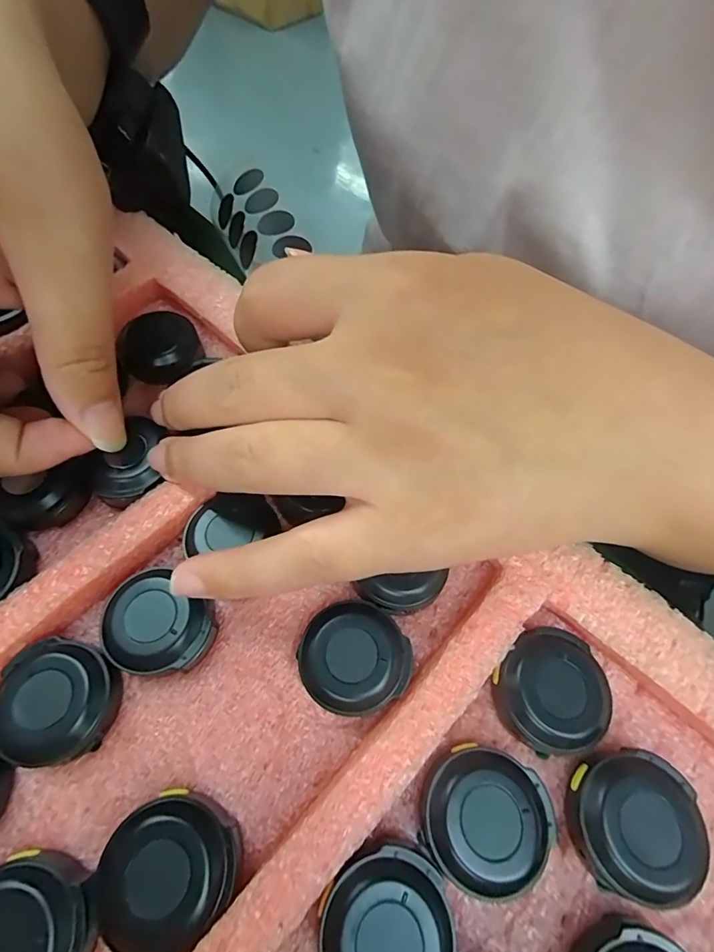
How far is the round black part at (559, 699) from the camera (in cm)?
12.8
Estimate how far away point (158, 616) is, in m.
0.13
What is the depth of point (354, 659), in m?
0.13
